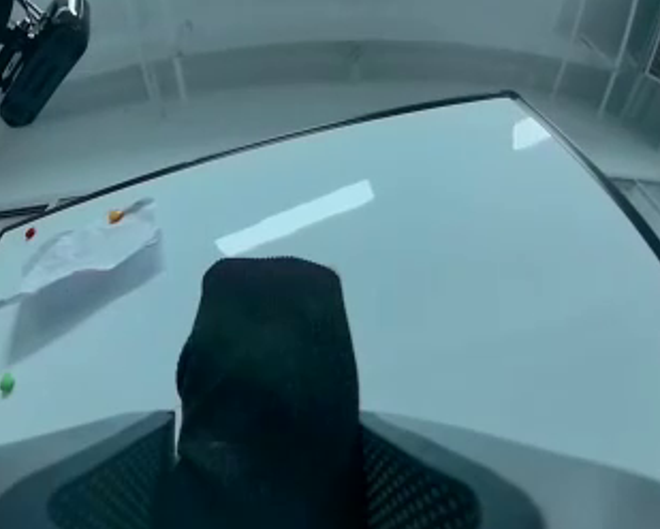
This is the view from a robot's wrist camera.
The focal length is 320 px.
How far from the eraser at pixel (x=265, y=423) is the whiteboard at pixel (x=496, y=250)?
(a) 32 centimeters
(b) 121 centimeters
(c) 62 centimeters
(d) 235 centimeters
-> a
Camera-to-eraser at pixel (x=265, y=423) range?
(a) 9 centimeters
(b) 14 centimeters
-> a
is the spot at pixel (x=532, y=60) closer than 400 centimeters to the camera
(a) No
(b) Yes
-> b
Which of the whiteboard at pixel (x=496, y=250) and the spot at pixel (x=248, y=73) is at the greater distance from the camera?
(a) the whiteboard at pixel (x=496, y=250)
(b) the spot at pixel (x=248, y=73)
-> b
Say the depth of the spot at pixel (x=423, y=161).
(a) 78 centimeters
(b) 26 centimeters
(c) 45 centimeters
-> c
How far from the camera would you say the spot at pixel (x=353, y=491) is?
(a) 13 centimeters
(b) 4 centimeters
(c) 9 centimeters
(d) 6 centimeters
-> c
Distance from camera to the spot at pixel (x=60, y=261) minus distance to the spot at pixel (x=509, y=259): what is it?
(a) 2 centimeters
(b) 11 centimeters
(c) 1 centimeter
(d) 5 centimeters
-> b
